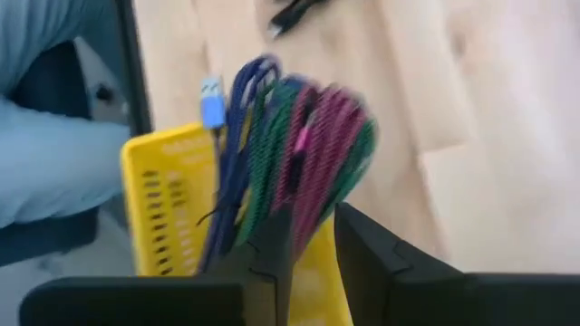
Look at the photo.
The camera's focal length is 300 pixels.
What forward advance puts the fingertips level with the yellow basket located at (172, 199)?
3.6 in
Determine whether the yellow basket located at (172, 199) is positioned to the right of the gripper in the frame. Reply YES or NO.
NO
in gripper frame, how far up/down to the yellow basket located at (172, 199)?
1.6 in down
